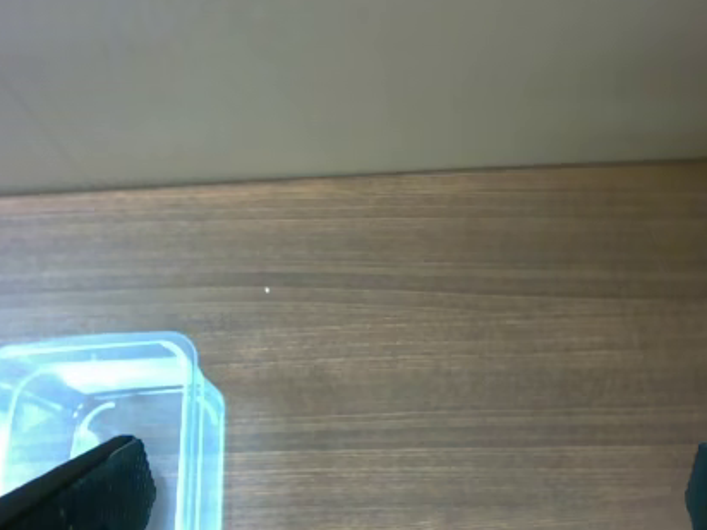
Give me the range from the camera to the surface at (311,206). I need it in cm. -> 50.3 cm.
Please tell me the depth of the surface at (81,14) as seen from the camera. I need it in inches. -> 13.8 in.
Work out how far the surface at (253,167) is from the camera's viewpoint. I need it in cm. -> 50.0 cm.
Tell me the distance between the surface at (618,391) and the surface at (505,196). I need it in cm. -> 19.3 cm.
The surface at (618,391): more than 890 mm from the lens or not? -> No.
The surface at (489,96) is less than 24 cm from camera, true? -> No.
